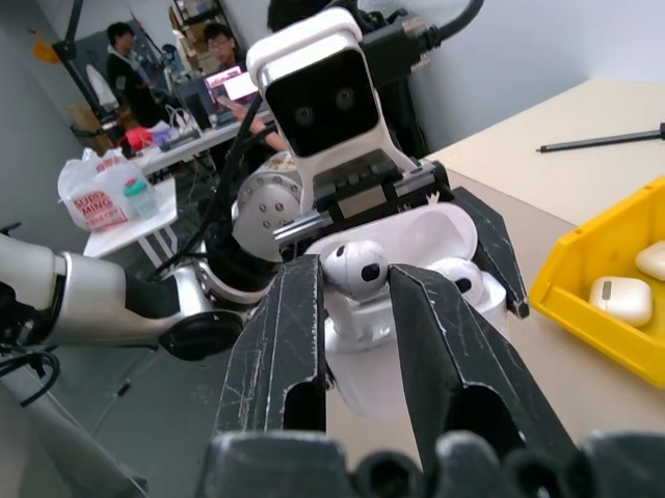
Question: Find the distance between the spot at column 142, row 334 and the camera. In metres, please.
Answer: about 0.306m

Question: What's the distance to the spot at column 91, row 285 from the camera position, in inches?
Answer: about 11.0in

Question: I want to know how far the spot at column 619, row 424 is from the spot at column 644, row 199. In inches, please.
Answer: about 7.6in

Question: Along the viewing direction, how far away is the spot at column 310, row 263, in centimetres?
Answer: about 9.2cm

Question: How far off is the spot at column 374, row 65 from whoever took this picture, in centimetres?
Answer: about 15.5cm

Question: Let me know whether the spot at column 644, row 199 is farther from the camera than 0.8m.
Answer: no

